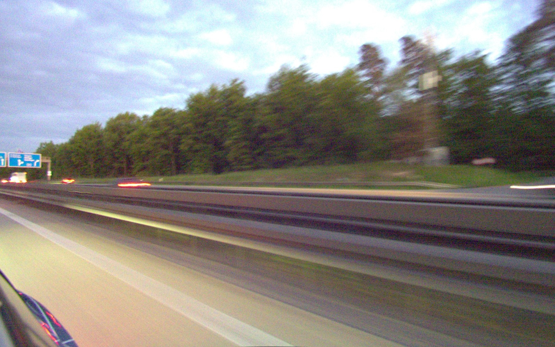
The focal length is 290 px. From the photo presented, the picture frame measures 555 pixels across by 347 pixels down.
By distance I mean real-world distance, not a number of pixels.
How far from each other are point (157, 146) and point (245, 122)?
29.6 metres

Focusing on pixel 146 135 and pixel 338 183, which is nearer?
pixel 338 183

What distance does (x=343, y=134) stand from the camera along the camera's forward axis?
140 ft

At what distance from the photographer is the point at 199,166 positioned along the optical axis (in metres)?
62.4

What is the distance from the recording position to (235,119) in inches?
2382

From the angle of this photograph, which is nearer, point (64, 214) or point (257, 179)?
point (64, 214)

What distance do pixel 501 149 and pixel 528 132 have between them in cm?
570

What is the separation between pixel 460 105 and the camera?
55752mm

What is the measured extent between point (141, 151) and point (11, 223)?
64608 millimetres

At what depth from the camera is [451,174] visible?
30544mm

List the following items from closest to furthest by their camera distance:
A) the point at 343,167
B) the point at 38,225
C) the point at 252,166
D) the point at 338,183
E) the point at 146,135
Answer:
the point at 38,225
the point at 338,183
the point at 343,167
the point at 252,166
the point at 146,135

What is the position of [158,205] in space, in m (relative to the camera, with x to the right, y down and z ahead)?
(-3.55, 0.98, 8.94)

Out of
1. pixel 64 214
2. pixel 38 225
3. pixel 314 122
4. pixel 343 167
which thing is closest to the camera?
pixel 38 225

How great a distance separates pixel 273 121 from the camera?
45.5m

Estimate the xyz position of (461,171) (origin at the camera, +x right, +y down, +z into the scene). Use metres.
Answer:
(20.80, -0.13, 31.92)

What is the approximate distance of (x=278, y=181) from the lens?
132 ft

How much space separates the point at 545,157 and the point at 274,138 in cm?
4570

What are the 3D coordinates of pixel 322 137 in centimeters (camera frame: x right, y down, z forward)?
(707, -485, 4136)

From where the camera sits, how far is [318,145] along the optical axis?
4121 centimetres

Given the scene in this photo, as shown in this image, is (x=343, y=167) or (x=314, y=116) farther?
(x=314, y=116)

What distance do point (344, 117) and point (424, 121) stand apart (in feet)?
37.9

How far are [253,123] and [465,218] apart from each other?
50.5 metres

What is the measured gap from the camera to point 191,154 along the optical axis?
228ft
